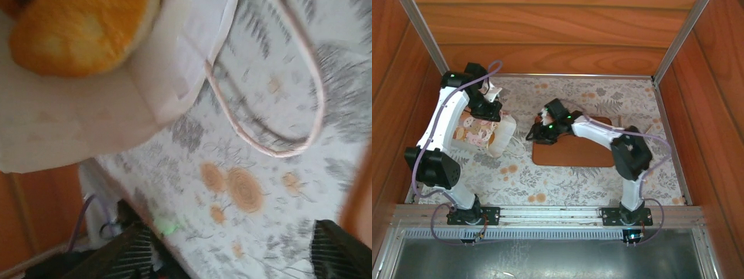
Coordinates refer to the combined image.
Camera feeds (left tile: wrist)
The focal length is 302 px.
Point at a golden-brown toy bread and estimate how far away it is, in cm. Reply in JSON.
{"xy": [85, 18], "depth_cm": 21.3}
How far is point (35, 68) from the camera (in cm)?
23.7
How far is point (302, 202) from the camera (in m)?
0.202
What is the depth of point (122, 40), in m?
0.227
